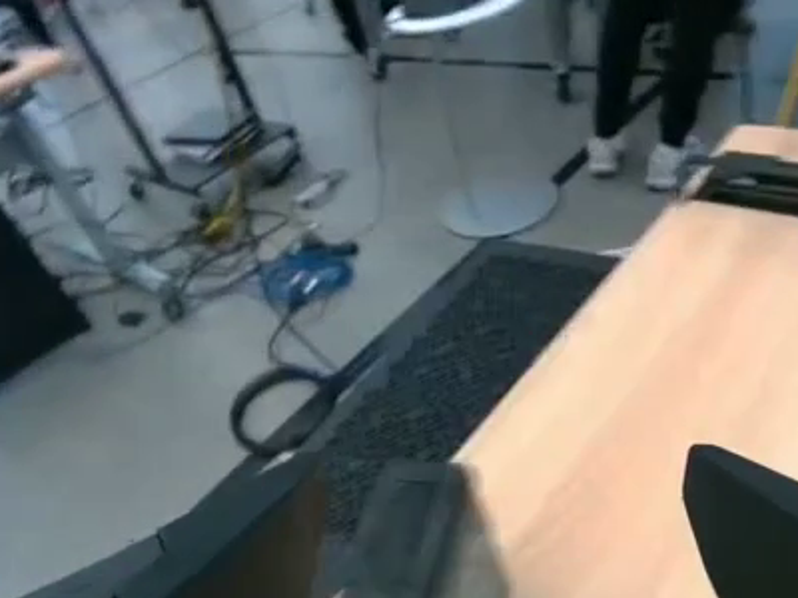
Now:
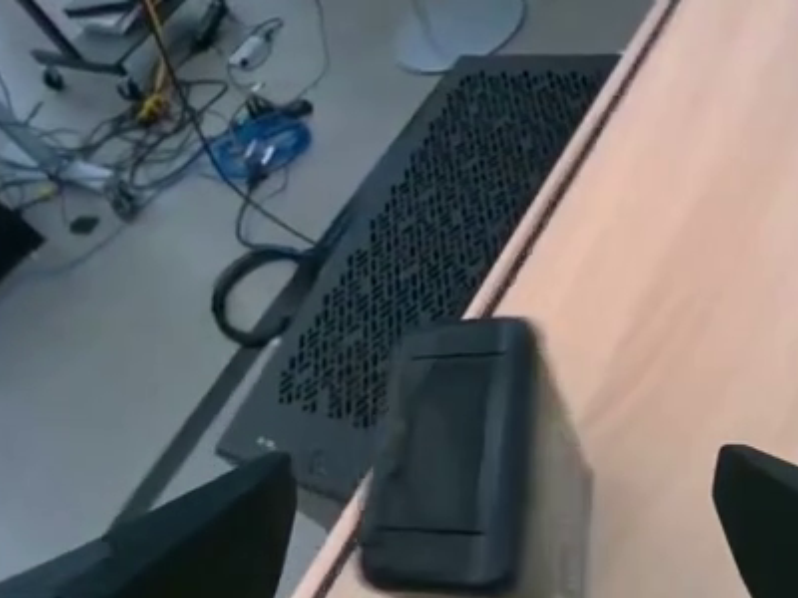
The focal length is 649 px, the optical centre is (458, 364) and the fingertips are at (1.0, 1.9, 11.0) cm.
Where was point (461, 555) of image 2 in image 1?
out of view
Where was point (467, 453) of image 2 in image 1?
[413, 542]
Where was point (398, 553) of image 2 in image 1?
[361, 594]
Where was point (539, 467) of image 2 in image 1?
[458, 562]
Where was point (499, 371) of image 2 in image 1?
[440, 493]
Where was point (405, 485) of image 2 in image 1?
[372, 561]
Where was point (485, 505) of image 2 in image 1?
[417, 573]
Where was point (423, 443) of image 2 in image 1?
[387, 534]
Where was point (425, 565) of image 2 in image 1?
out of view
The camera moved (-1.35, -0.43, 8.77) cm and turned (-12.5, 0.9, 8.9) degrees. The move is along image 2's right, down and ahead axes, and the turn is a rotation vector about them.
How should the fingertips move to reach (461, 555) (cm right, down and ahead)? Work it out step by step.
Match in image 1: out of view, so can't triangulate
Estimated depth ≈ 11.0 cm
Right of the camera = (x - centre x) * depth / focal length = (461 - 458) * 11.0 / 649 = 0.1 cm
Down from the camera = (y - centre y) * depth / focal length = (555 - 364) * 11.0 / 649 = 3.2 cm
From the fingertips = (right, down, depth) - fingertips = (0.1, 3.2, 11.0) - (1.0, 1.9, 11.0) = (-0.9, 1.3, 0.0) cm
Between the fingers? maybe
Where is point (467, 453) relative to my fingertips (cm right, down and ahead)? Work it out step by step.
Match in image 1: (413, 542)
Lens distortion: small
Corrected for the turn = (413, 542) rotated by (12.5, -0.9, -8.9) degrees = (421, 402)
Parallax in y = 402 - 453 = -51 px
Pixels from centre = 402 - 364 = 38 px
Depth = (focal length * move down - pixels from centre * move ahead) / parallax = (649 * (-0.43) - 38 * 8.77) / (-51) = (-279.07 - 333.26) / (-51) = -612.33 / (-51) = 12.0 cm
Right of the camera = (x - centre x) * depth / focal length = (467 - 458) * 12.0 / 649 = 0.2 cm
Down from the camera = (y - centre y) * depth / focal length = (453 - 364) * 12.0 / 649 = 1.6 cm
From the fingertips = (right, down, depth) - fingertips = (0.2, 1.6, 12.0) - (1.0, 1.9, 11.0) = (-0.8, -0.3, 1.0) cm
Between the fingers? maybe
